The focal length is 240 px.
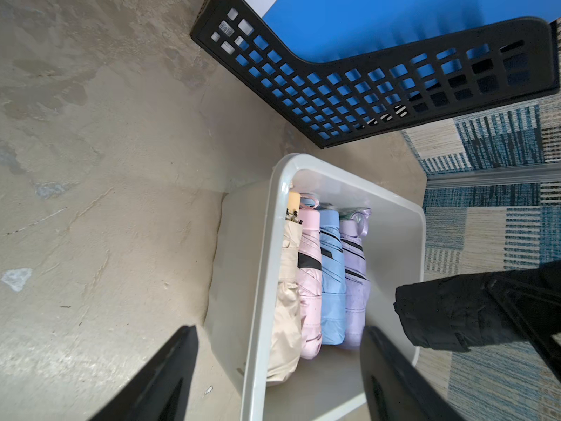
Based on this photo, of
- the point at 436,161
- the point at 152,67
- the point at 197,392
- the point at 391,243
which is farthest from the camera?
the point at 436,161

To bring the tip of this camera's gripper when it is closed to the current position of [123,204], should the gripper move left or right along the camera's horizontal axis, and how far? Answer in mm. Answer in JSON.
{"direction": "left", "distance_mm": 157}

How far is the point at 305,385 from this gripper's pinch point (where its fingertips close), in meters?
0.188

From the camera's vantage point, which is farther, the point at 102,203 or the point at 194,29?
the point at 194,29

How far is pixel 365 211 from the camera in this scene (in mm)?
334

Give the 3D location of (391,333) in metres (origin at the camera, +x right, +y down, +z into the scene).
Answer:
(0.167, 0.173, 0.359)

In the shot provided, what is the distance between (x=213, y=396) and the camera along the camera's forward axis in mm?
295

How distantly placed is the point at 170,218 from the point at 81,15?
194 mm

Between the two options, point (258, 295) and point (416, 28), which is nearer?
point (258, 295)

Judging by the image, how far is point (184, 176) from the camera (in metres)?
0.273

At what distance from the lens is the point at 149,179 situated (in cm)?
25.0

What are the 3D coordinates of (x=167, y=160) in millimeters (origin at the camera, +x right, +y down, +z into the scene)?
(-126, -52, 261)

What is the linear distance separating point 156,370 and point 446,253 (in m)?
0.820

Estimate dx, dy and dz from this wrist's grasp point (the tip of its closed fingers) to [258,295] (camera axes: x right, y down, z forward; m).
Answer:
(-0.016, 0.008, 0.072)

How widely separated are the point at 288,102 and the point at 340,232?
0.193m

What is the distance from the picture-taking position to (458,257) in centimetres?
66.8

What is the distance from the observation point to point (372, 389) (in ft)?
0.300

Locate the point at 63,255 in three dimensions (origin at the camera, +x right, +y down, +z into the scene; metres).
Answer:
(-0.191, 0.037, 0.208)

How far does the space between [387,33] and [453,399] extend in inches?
28.90

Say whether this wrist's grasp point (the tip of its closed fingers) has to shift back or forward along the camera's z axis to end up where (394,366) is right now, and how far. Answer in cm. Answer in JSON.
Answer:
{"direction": "back", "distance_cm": 2.0}

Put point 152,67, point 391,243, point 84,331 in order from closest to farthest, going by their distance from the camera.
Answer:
1. point 84,331
2. point 152,67
3. point 391,243

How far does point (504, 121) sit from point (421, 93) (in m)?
0.460

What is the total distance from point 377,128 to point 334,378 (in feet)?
0.987

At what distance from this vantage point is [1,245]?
7.28 inches

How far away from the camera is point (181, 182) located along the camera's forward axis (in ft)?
0.887

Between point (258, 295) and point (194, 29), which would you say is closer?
point (258, 295)

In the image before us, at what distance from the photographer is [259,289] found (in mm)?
169
